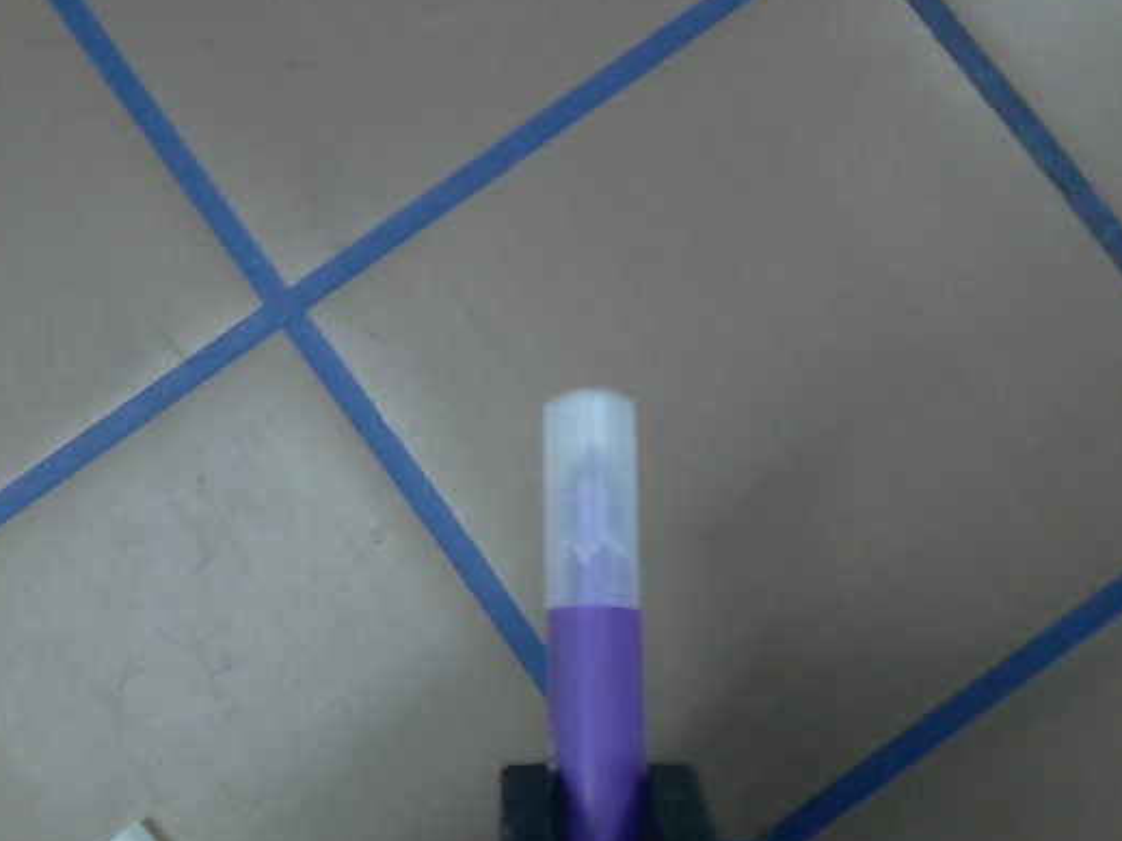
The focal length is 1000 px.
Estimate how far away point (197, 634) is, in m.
0.337
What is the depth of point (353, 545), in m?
0.337
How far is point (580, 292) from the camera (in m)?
0.341
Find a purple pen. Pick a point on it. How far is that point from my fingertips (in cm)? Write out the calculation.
Where the fingertips would meet: at (608, 817), depth ≈ 16.0 cm
Purple pen: at (591, 422), depth ≈ 17.5 cm
Ahead = object depth − fingertip depth = 17.5 − 16.0 = 1.5 cm
Right of the fingertips ≈ -0.2 cm
Down from the fingertips ≈ -6.4 cm
Total distance = √(ahead² + right² + down²) = √(1.5² + (-0.2)² + (-6.4)²) = 6.6 cm
